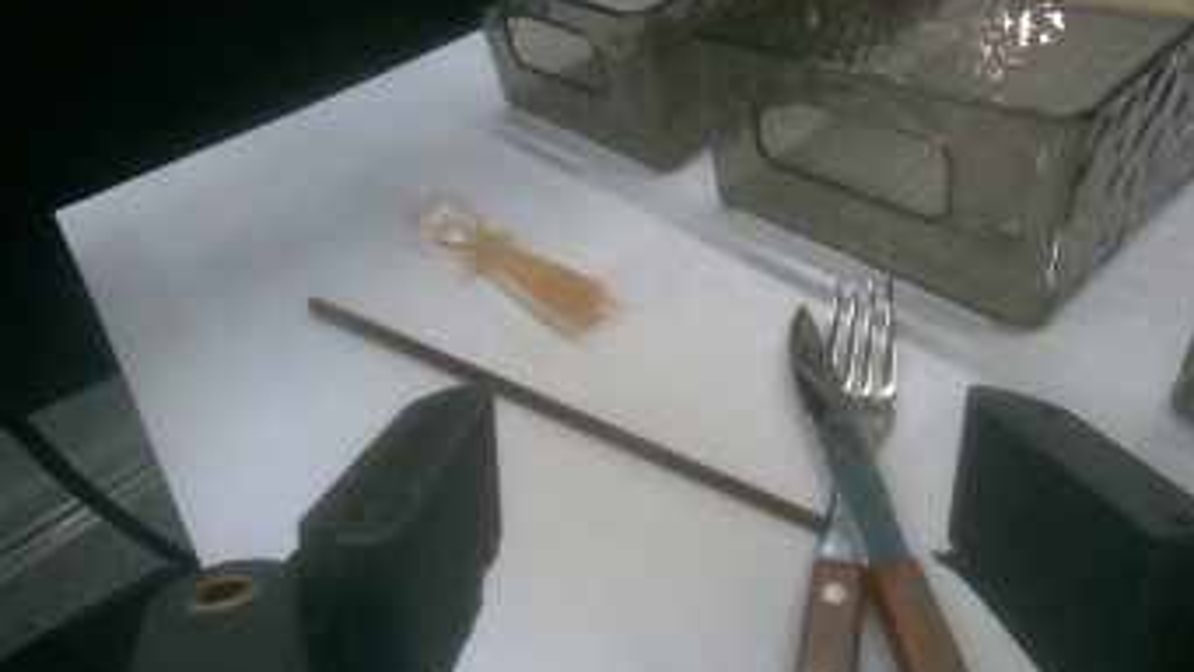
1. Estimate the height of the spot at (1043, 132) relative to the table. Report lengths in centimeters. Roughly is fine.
7
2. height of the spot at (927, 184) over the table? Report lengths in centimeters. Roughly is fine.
4
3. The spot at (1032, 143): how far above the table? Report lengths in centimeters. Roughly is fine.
7
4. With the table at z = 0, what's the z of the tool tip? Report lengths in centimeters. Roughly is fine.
10
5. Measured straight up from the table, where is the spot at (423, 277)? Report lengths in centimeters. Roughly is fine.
0
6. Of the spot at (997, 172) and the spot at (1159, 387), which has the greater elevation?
spot at (997, 172)
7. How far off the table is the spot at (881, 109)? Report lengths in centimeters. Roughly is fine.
7
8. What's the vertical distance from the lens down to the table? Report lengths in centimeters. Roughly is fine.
18
